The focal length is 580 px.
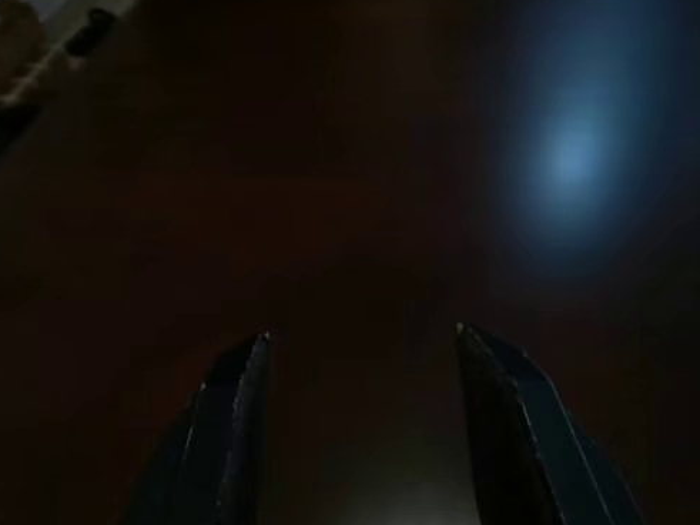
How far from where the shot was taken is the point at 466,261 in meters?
0.201

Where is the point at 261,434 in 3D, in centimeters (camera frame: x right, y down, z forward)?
(-1.4, 2.8, 9.3)

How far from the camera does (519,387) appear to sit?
0.085 m

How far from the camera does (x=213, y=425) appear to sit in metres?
0.078

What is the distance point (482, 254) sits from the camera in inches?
8.00

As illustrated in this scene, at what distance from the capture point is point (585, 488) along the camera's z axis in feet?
0.234

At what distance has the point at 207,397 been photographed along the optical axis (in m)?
0.084

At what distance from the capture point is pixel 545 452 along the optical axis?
75 millimetres

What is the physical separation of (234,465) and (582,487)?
0.142ft

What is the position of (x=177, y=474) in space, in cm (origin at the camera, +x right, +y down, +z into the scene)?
(-2.2, 2.7, 7.1)

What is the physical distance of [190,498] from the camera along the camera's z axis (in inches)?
2.67

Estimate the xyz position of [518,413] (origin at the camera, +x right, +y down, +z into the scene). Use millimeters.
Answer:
(23, 21, 82)

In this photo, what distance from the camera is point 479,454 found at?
95 millimetres
